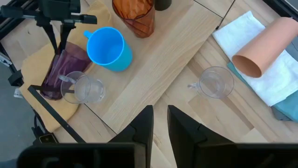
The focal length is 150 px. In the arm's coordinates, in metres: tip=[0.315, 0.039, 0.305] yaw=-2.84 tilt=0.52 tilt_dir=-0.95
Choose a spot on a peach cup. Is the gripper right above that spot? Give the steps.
Peach cup: at (265, 44)
Spot straight below the gripper: (172, 106)
Error right in the image ≈ 0.210 m
Error up in the image ≈ 0.137 m
Image right, in the arm's axes = (cos(yaw), sin(yaw)) = (cos(-2.84), sin(-2.84)) = (-0.955, -0.297)
Image up, in the arm's axes = (-sin(yaw), cos(yaw)) = (0.297, -0.955)
Move = error right * image right + error up * image up = 0.210 * (-0.955, -0.297) + 0.137 * (0.297, -0.955) = (-0.160, -0.193) m
New position = tip + move = (0.315, 0.039) + (-0.160, -0.193) = (0.155, -0.154) m
Length of the move = sqrt((-0.160)^2 + (-0.193)^2) = 0.251 m
Lined up (within 0.02 m)? 0.251 >= 0.02, so no
